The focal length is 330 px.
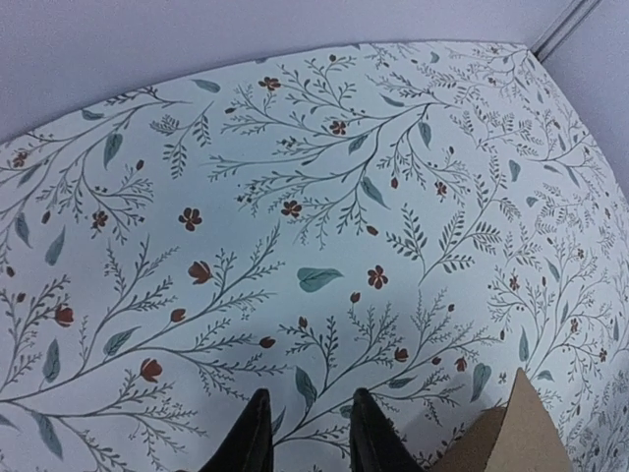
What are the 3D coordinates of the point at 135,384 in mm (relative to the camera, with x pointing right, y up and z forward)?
(-115, -100, 182)

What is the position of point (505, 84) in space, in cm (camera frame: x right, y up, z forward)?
(26.8, 20.3, 38.1)

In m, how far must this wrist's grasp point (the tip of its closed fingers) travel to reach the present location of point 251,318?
0.129

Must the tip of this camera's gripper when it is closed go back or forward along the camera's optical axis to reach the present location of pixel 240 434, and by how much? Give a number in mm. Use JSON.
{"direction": "back", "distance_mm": 25}

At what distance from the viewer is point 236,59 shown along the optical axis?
28.9cm

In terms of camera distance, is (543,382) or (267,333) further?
(543,382)

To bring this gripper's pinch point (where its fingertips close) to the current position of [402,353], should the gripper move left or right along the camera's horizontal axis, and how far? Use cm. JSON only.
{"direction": "right", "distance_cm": 6.6}

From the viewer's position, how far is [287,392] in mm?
203

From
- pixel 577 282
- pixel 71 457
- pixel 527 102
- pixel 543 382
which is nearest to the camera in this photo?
pixel 71 457

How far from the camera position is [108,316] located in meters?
0.193

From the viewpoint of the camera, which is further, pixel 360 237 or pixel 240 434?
pixel 360 237

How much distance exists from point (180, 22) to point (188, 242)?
0.580ft

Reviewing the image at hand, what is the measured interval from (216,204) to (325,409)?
0.163 meters

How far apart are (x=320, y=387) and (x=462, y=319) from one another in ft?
0.416

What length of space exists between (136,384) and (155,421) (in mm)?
27

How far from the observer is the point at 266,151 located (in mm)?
259

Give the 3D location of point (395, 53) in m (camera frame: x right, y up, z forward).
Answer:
(0.097, 0.204, 0.341)

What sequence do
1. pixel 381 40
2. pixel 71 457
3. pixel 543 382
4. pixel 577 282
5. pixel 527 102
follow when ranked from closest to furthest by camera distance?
pixel 71 457 < pixel 543 382 < pixel 577 282 < pixel 381 40 < pixel 527 102

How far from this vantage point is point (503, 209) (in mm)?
296

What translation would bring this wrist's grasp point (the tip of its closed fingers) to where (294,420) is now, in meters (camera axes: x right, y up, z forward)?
(-0.012, -0.072, 0.104)

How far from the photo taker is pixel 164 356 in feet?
0.634

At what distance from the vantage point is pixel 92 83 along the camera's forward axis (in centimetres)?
22.7

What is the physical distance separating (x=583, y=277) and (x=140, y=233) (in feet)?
1.462

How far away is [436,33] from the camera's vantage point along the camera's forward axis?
14.34 inches

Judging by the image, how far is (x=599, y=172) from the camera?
1.245 feet

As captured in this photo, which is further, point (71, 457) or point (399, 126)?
point (399, 126)
